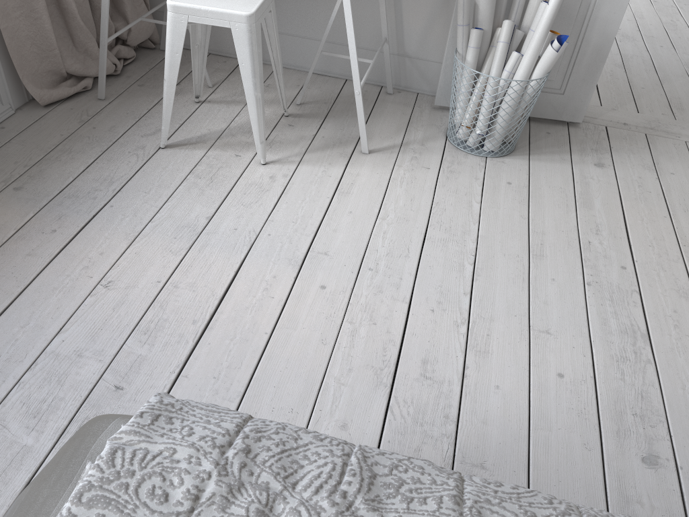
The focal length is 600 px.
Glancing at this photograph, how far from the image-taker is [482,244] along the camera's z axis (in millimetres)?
1988

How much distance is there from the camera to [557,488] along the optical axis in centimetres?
135

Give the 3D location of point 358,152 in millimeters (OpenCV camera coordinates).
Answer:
(55, -411, 2359)

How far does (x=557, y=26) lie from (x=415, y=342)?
1.55 metres

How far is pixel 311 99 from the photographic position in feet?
8.74

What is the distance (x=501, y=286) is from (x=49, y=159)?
1627 millimetres

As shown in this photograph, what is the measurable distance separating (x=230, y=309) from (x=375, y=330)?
0.41 m

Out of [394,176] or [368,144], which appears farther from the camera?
[368,144]

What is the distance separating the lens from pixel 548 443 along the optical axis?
1434 millimetres

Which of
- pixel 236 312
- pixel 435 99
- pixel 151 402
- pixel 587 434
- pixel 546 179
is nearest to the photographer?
pixel 151 402

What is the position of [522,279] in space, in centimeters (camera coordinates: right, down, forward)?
(56, 7, 187)

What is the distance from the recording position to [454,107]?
2537mm

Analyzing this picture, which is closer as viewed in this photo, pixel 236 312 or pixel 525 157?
pixel 236 312

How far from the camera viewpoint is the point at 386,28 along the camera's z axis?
2593 millimetres

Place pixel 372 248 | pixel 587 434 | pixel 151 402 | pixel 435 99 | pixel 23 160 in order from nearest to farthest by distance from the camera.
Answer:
pixel 151 402 < pixel 587 434 < pixel 372 248 < pixel 23 160 < pixel 435 99

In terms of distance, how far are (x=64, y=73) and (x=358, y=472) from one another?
7.61ft

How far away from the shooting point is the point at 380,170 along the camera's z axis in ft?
7.46

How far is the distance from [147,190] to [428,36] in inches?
56.0

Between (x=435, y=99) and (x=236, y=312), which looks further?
(x=435, y=99)

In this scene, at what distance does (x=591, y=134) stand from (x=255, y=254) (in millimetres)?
1687

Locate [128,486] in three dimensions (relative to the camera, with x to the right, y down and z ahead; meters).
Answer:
(-0.24, 0.25, 0.65)

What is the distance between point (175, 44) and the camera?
2.02m

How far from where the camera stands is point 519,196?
2226 mm
